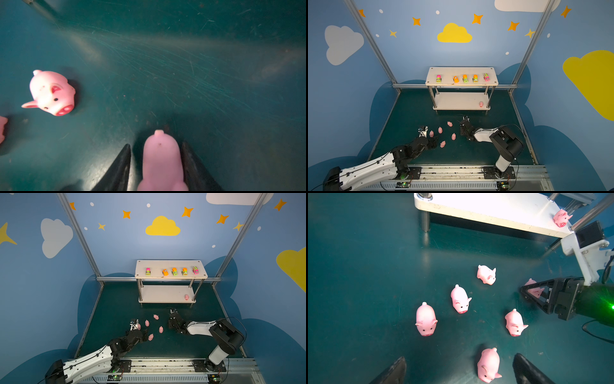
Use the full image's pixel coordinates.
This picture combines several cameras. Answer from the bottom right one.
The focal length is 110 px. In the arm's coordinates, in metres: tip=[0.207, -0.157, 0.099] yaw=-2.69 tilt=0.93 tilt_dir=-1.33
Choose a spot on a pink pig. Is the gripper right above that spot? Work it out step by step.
Pink pig: pixel (489, 365)
Spot straight below the gripper: (441, 356)
Error right in the picture: about 0.071 m
Error up in the picture: about -0.012 m
Picture right, in the arm's axes = (cos(yaw), sin(yaw)) = (cos(-2.69), sin(-2.69)) = (-0.900, -0.436)
Picture up, in the arm's axes = (-sin(yaw), cos(yaw)) = (0.436, -0.900)
Move = error right * picture right + error up * picture up = 0.071 * (-0.900, -0.436) + (-0.012) * (0.436, -0.900) = (-0.069, -0.020) m
New position = tip + move = (0.207, -0.157) + (-0.069, -0.020) = (0.138, -0.177) m
Distance to move = sqrt((-0.069)^2 + (-0.020)^2) = 0.072 m
Lined up (within 0.02 m)? 0.072 >= 0.02, so no
